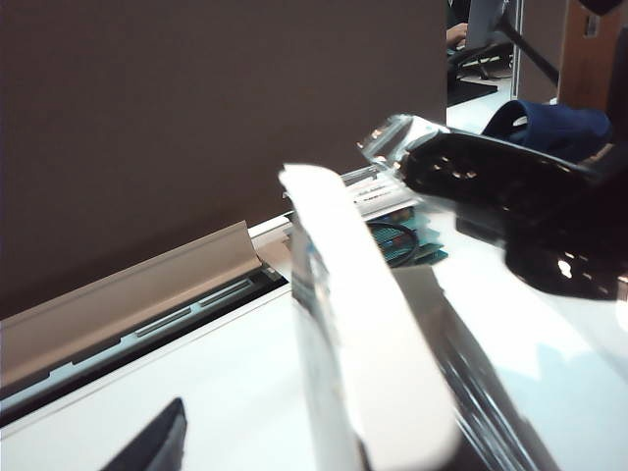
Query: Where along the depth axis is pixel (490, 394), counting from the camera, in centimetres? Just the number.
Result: 18.8
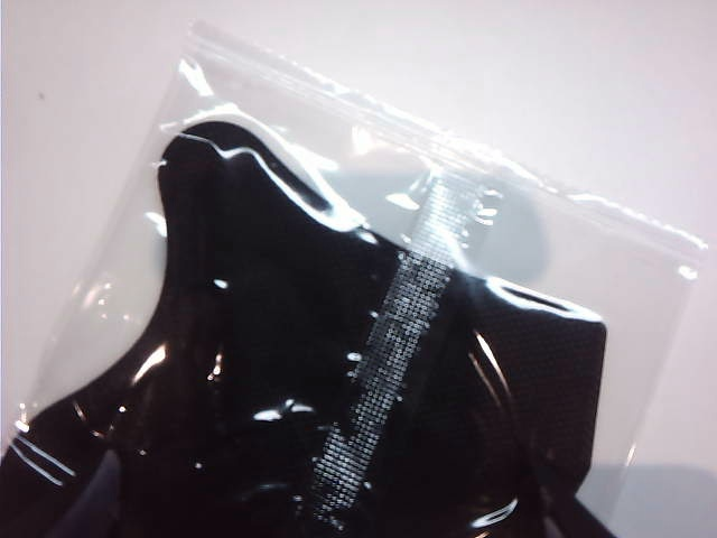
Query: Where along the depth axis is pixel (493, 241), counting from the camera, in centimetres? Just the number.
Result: 10.5
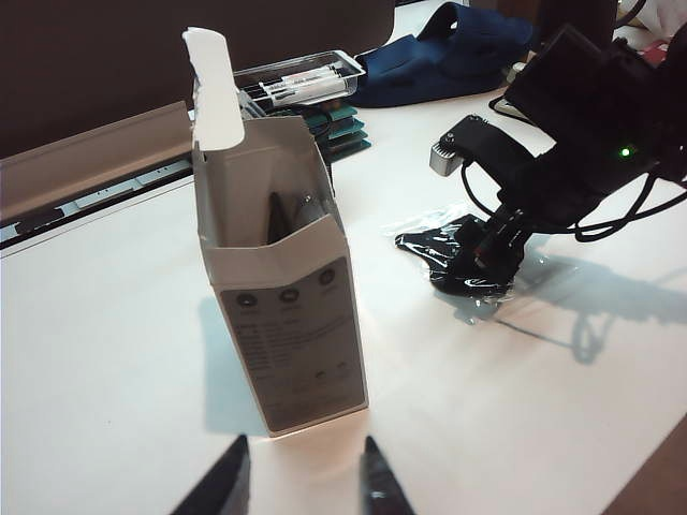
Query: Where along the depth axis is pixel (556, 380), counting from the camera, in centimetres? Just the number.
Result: 39.5
